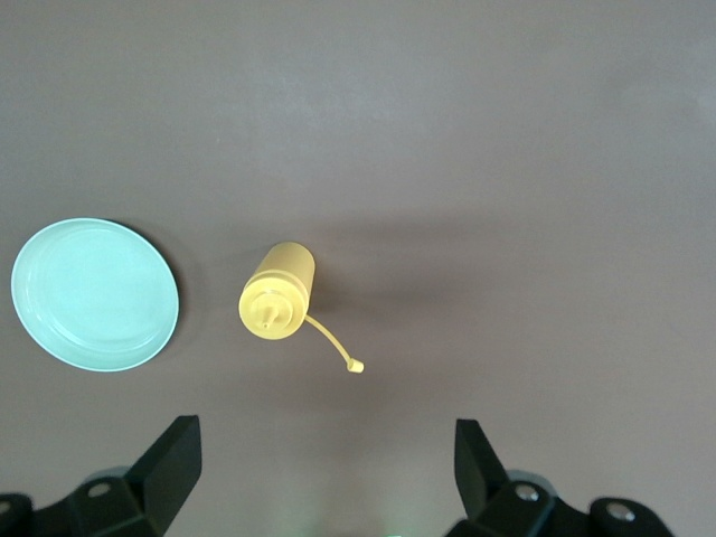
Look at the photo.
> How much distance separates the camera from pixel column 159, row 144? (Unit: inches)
20.2 in.
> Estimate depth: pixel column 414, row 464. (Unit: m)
0.647 m.
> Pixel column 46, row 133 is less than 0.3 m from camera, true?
Nope.
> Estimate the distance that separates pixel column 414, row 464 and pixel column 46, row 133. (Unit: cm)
65.4 cm.
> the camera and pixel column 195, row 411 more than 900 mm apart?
Nope.
